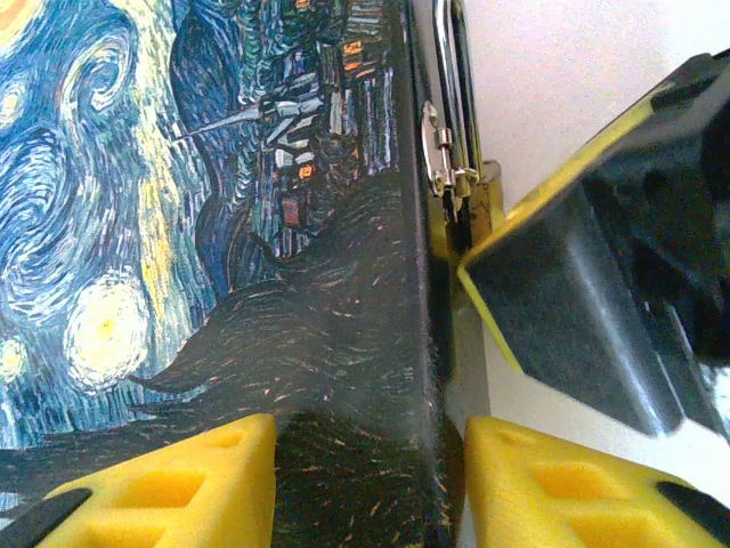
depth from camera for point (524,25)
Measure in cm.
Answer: 18.1
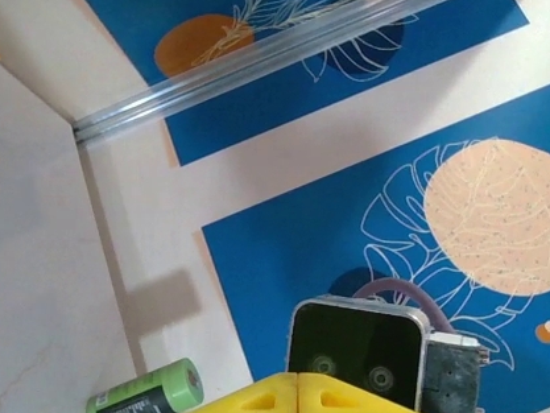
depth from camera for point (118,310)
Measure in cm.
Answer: 69.8
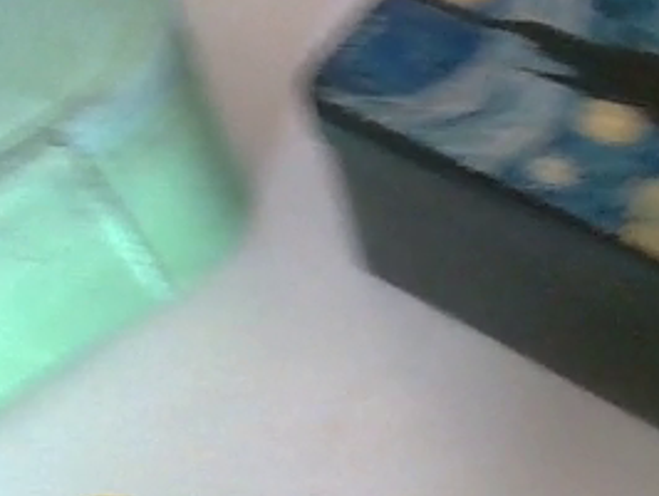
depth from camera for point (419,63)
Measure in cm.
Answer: 25.8
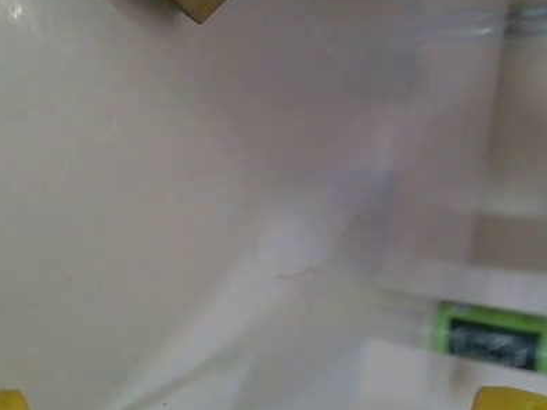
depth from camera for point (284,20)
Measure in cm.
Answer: 18.5
